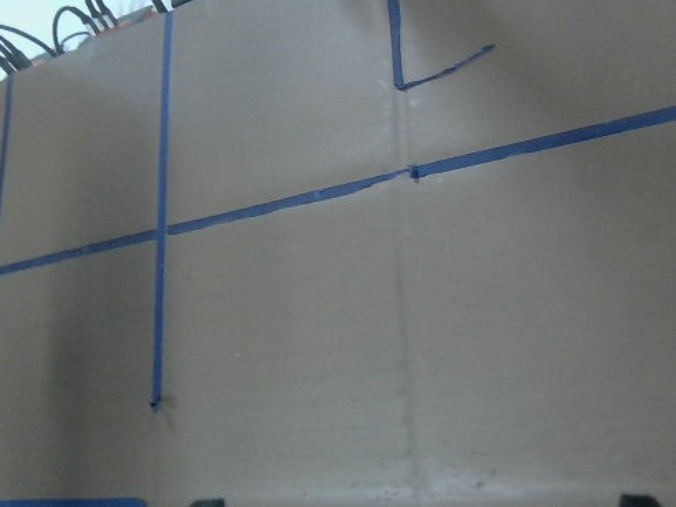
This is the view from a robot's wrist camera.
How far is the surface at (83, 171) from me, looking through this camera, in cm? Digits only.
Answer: 67.9
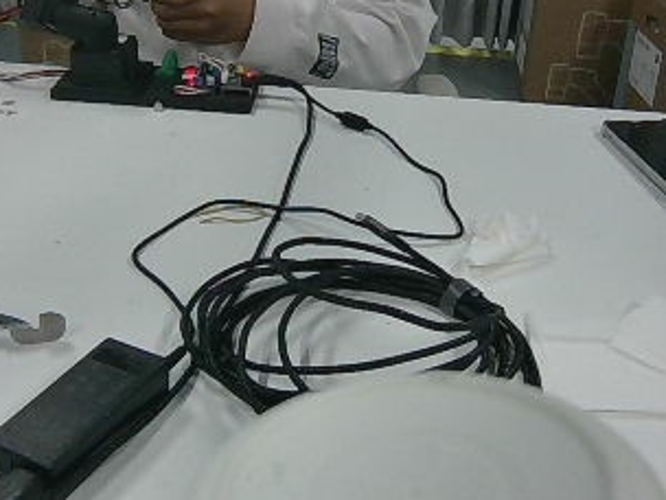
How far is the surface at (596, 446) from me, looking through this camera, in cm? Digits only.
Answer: 12.6
